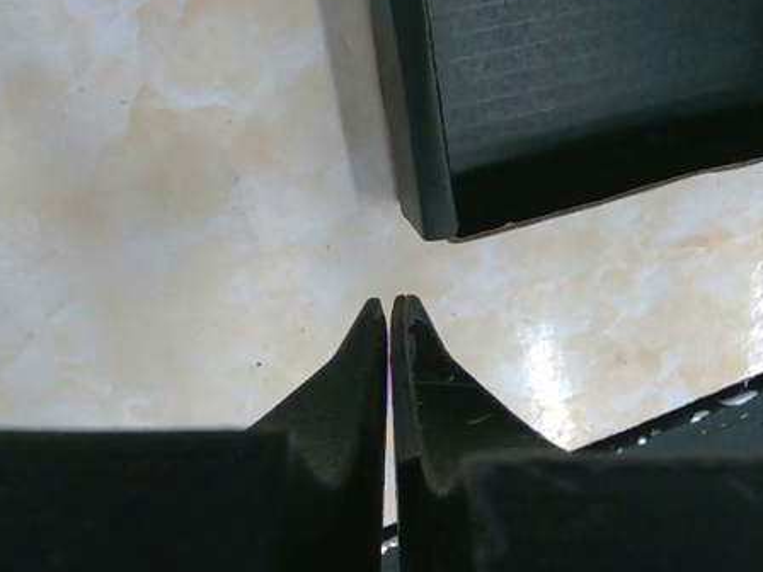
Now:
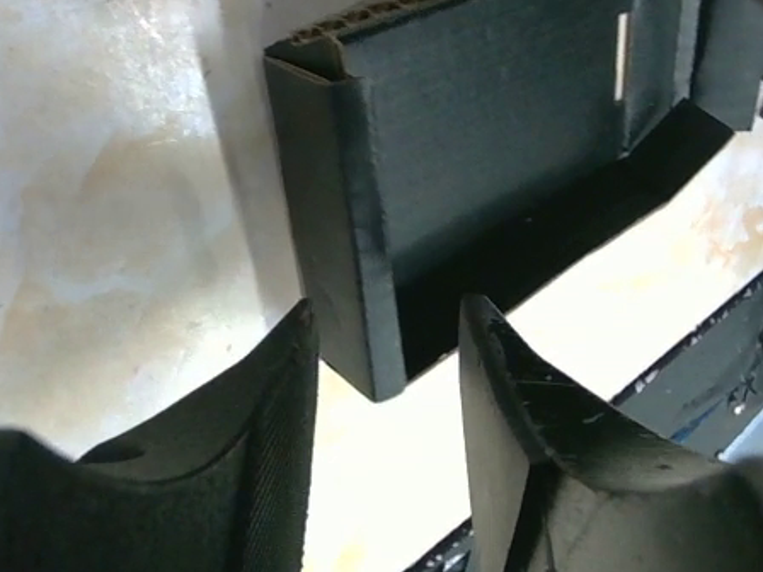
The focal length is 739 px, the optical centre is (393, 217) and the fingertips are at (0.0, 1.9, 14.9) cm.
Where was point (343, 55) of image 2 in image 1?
out of view
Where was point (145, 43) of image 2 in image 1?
out of view
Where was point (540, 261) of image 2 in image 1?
[645, 167]
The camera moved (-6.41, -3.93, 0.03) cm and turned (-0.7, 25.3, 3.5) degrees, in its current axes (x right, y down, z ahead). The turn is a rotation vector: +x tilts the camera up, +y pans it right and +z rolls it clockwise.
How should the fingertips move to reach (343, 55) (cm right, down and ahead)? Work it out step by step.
Same point in image 1: out of view, so can't triangulate
Depth by eye ≈ 13.6 cm
Right of the camera = (x - centre x) · depth / focal length = (343 - 393) · 13.6 / 739 = -0.9 cm
Down from the camera = (y - centre y) · depth / focal length = (55 - 217) · 13.6 / 739 = -3.0 cm
Offset = (right, down, depth) - fingertips = (-0.9, -3.0, 13.6) - (0.0, 1.9, 14.9) = (-0.9, -4.9, -1.3) cm
Between the fingers? no
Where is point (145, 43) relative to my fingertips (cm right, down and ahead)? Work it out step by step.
Same point in image 1: out of view, so can't triangulate
Depth by eye ≈ 13.2 cm
Right of the camera = (x - centre x) · depth / focal length = (145 - 393) · 13.2 / 739 = -4.4 cm
Down from the camera = (y - centre y) · depth / focal length = (43 - 217) · 13.2 / 739 = -3.1 cm
Offset = (right, down, depth) - fingertips = (-4.4, -3.1, 13.2) - (0.0, 1.9, 14.9) = (-4.4, -5.0, -1.7) cm
Between the fingers? no
